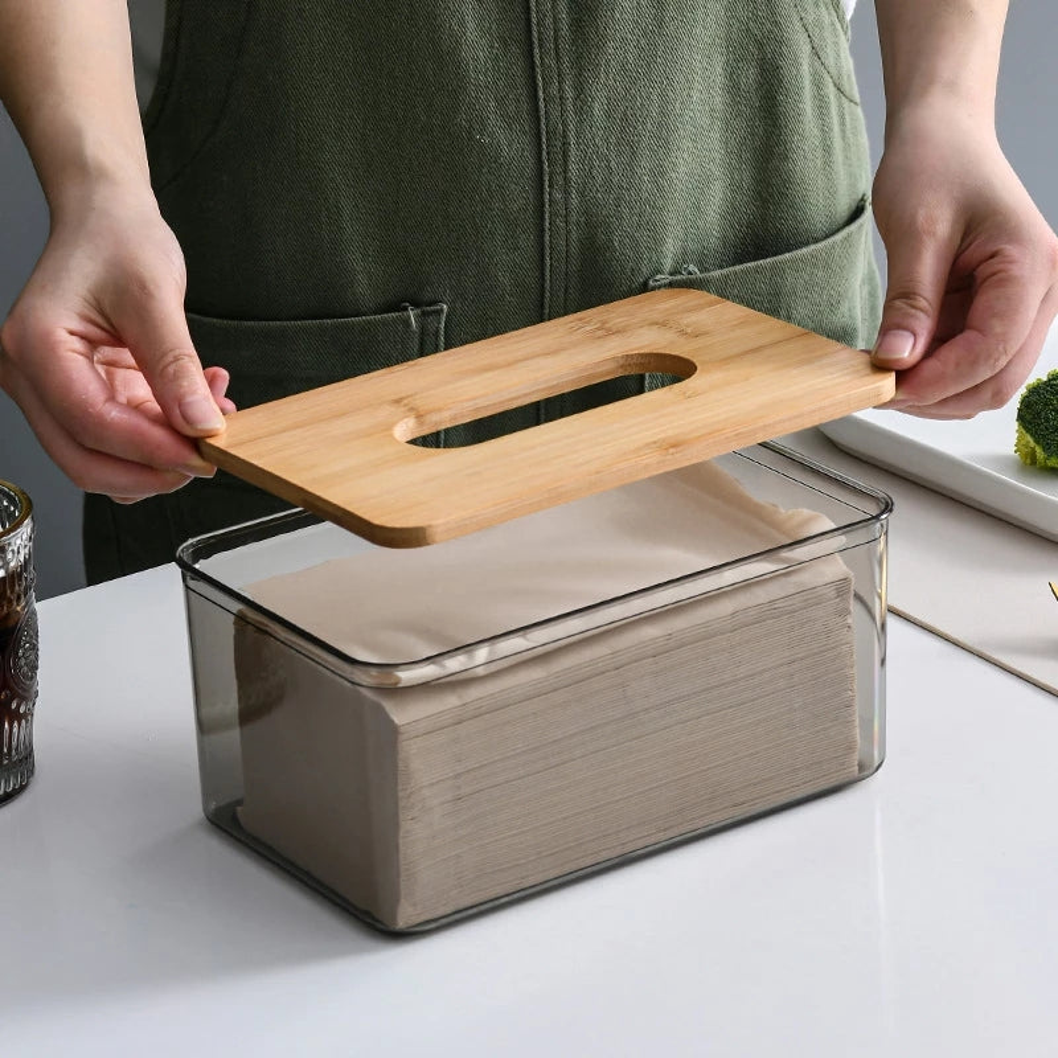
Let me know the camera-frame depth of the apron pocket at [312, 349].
109.1 cm

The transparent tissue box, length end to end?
20.7 cm

